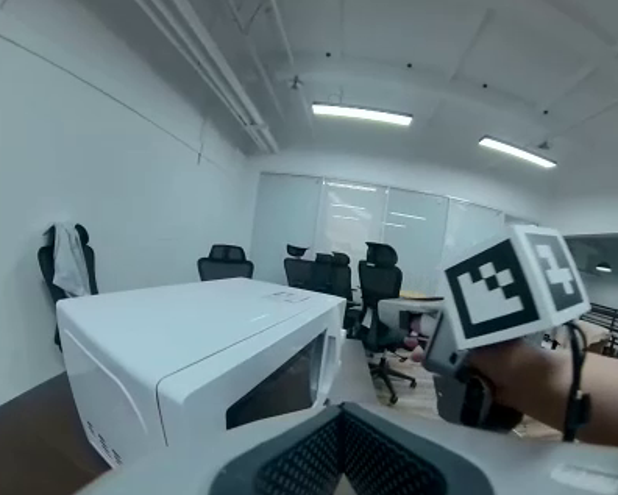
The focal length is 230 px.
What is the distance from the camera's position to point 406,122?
2.744 m

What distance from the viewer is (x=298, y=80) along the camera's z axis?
244.5 cm

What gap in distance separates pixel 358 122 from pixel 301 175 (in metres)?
1.370

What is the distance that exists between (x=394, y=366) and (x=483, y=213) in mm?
3213

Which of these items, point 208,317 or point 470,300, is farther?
point 208,317

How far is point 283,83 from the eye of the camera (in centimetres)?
333.9

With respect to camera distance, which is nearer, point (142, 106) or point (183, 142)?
point (142, 106)

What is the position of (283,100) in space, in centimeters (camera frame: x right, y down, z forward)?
(-44.4, -240.1, 368.8)

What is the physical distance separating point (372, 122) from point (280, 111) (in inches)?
61.59

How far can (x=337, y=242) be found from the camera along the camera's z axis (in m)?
3.957

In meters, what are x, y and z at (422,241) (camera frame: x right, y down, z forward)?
(1.885, -0.151, 3.725)

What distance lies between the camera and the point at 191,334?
223mm

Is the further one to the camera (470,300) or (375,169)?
(375,169)

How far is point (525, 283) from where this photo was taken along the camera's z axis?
103mm

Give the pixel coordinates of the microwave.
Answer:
[202, 341]

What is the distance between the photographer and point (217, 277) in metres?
2.122

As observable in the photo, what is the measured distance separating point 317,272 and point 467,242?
104.77 inches

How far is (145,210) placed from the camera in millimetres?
2126
